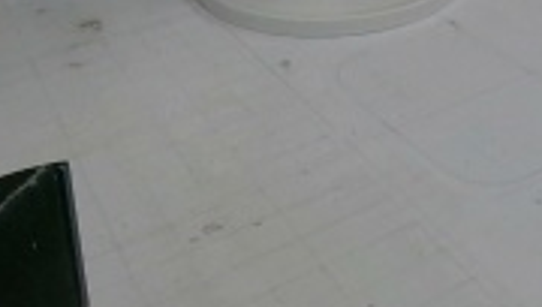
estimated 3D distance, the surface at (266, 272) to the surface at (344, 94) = 139 millimetres.
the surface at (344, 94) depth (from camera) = 374 millimetres.
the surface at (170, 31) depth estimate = 463 millimetres.
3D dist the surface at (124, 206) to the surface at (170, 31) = 183 millimetres.
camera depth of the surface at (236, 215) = 302 millimetres.
